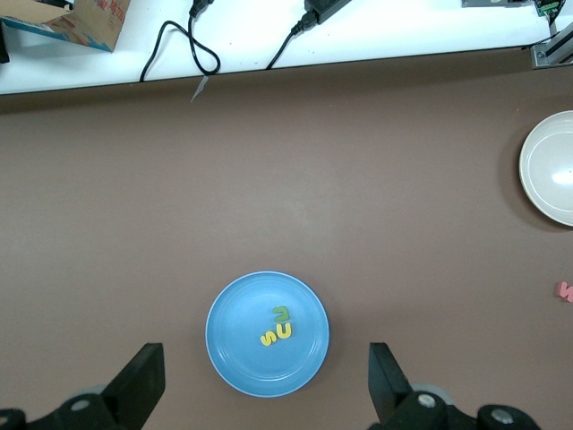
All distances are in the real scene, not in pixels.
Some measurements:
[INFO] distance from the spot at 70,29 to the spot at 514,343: 91.0 cm
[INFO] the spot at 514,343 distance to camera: 56.8 cm
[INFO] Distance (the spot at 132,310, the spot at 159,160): 26.3 cm
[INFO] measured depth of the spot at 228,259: 59.5 cm
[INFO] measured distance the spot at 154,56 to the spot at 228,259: 39.8 cm
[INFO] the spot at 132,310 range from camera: 58.8 cm
